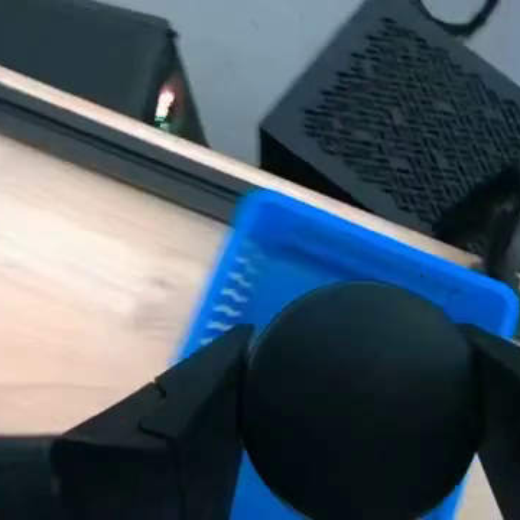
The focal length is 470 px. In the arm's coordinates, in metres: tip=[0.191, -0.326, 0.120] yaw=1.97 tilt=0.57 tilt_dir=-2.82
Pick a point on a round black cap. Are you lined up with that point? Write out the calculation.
Round black cap: pixel (363, 390)
Going straight down, the gripper lands at: (351, 342)
Error right in the picture ~ -0.001 m
Error up in the picture ~ -0.010 m
Picture right, in the arm's axes = (cos(yaw), sin(yaw)) = (cos(1.97), sin(1.97)) = (-0.389, 0.921)
Picture up, in the arm's axes = (-sin(yaw), cos(yaw)) = (-0.921, -0.389)
Move = error right * picture right + error up * picture up = -0.001 * (-0.389, 0.921) + (-0.010) * (-0.921, -0.389) = (0.010, 0.003) m
Goal = tip + move = (0.191, -0.326) + (0.010, 0.003) = (0.201, -0.323) m
Length of the move = sqrt(0.010**2 + 0.003**2) = 0.010 m
Lined up (within 0.02 m)? 0.010 < 0.02, so yes
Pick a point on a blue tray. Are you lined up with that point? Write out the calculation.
Blue tray: pixel (278, 246)
Going straight down, the gripper lands at: (351, 342)
Error right in the picture ~ -0.019 m
Error up in the picture ~ 0.048 m
Picture right, in the arm's axes = (cos(yaw), sin(yaw)) = (cos(1.97), sin(1.97)) = (-0.389, 0.921)
Picture up, in the arm's axes = (-sin(yaw), cos(yaw)) = (-0.921, -0.389)
Move = error right * picture right + error up * picture up = -0.019 * (-0.389, 0.921) + 0.048 * (-0.921, -0.389) = (-0.037, -0.036) m
Goal = tip + move = (0.191, -0.326) + (-0.037, -0.036) = (0.154, -0.362) m
Length of the move = sqrt((-0.037)**2 + (-0.036)**2) = 0.052 m
Lined up (within 0.02 m)? 0.052 >= 0.02, so no
